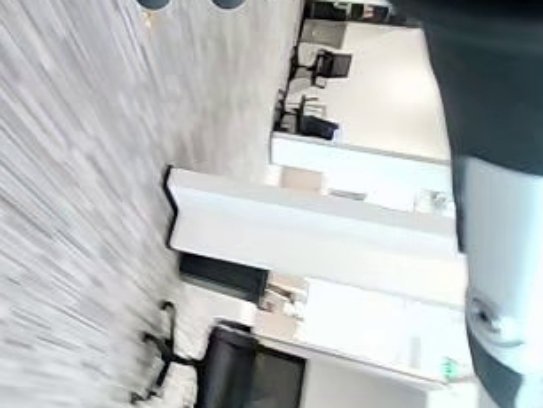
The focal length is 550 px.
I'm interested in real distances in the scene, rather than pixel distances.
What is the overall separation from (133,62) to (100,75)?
230 mm

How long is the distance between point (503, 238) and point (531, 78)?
9.9 centimetres

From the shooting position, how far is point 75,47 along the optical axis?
137.2 centimetres

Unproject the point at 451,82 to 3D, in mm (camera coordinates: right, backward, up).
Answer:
(32, -104, 22)

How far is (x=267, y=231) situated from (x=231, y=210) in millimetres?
171

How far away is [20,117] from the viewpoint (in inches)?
47.44

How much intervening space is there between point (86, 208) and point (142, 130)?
444 mm

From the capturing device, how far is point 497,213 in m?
0.169

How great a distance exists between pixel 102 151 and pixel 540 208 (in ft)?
5.293

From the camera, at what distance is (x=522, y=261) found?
0.590 feet

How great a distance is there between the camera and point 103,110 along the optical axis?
1611 millimetres

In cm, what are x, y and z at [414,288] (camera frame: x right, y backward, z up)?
(54.1, -224.5, -31.9)

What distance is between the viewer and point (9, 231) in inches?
49.35

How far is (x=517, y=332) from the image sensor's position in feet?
0.706

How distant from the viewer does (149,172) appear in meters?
2.084

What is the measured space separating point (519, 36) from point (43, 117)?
137.8 cm

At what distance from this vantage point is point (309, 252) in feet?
7.553

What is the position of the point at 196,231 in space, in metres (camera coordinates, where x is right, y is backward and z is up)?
(-0.331, -2.408, -0.119)
